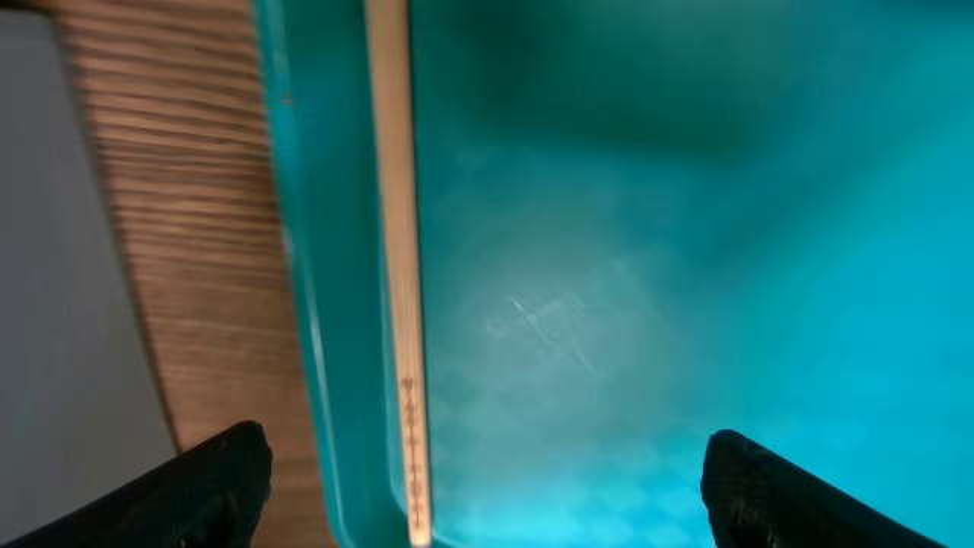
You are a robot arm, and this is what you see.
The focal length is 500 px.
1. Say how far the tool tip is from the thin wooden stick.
2.7 inches
